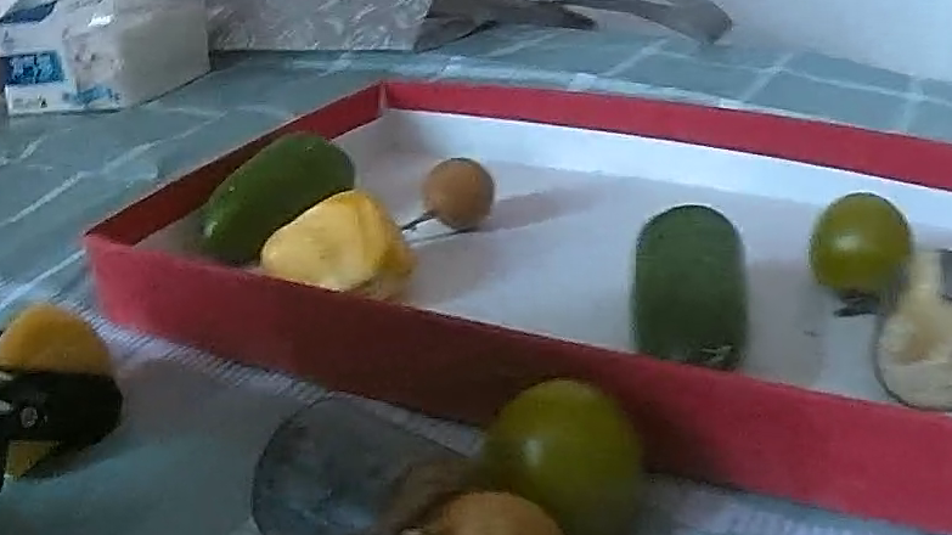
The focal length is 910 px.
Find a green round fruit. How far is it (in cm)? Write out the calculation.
Pixel: (558, 448)
Edge pixels: (503, 407), (640, 506)
Size in the image = √((640 − 503)² + (506 − 407)²) = 169 px
Real size ≈ 3.6 cm
Distance = focal length × real size ÷ size in the image = 910 × 3.6 ÷ 169 = 19.4 cm
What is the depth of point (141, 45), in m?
0.500
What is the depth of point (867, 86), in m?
0.547
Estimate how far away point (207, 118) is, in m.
0.478
